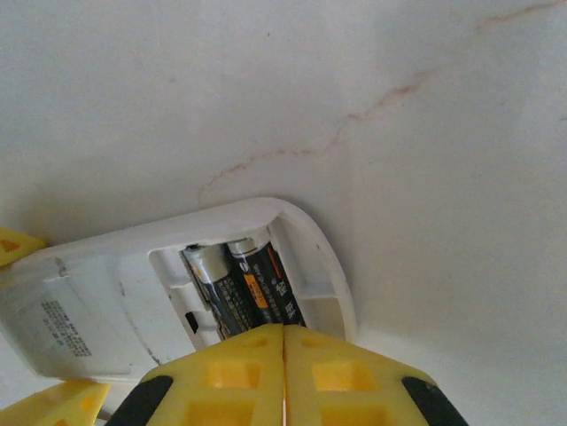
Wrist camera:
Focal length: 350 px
point (221,260) depth estimate (mm) ... 87
dist point (289,350) to point (360,315) (mm) ... 28
point (251,142) depth from viewpoint (mm) ... 85
sensor-to-point (472,105) distance (mm) ... 65
lens-to-point (259,255) distance (mm) ... 85
estimated depth of point (205,272) (mm) ... 87
point (205,272)–point (472,105) distance (mm) ... 69
